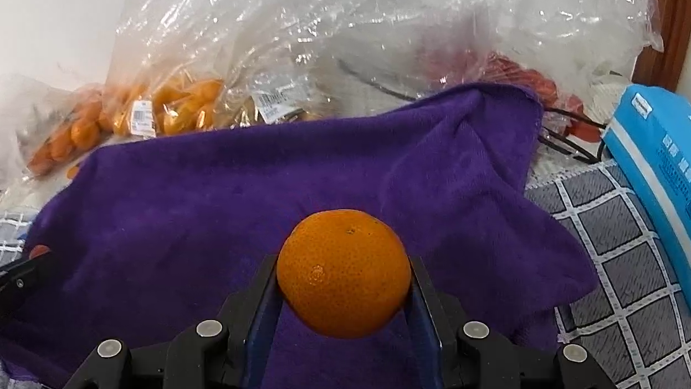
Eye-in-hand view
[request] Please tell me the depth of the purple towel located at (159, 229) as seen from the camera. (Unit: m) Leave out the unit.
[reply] 0.226
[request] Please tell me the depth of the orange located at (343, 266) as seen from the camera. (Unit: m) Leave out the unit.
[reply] 0.093
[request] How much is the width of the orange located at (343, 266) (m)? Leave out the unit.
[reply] 0.040
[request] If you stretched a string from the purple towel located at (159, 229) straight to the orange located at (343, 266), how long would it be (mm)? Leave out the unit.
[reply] 191
